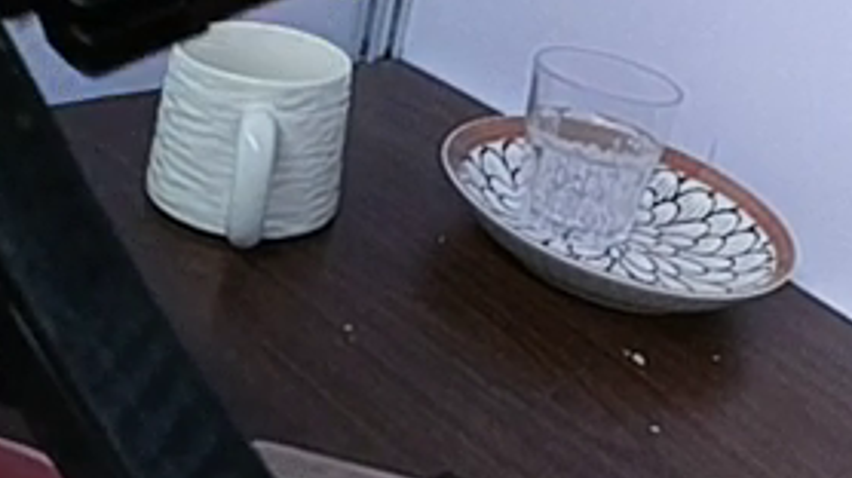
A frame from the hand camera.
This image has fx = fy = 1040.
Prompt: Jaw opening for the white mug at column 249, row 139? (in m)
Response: Roughly 0.091 m

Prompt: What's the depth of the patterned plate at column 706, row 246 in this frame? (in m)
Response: Roughly 0.586 m

